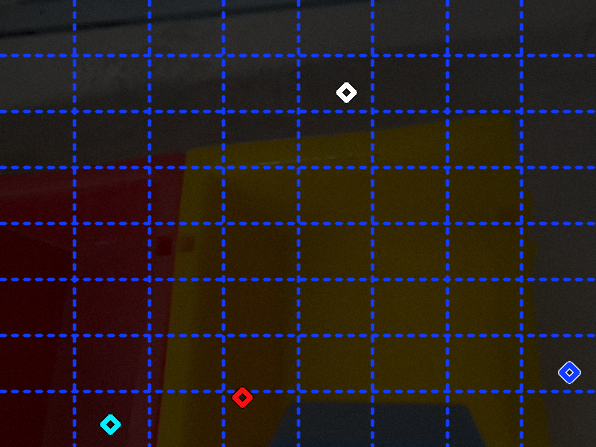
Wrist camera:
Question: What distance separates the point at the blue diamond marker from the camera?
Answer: Approximately 8.6 in

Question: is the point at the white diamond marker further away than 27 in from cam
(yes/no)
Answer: No

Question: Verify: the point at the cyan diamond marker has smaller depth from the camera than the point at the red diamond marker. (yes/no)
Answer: No

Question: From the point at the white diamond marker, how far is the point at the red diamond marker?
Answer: Approximately 6.0 in

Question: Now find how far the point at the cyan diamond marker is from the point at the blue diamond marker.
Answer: Approximately 8.4 in

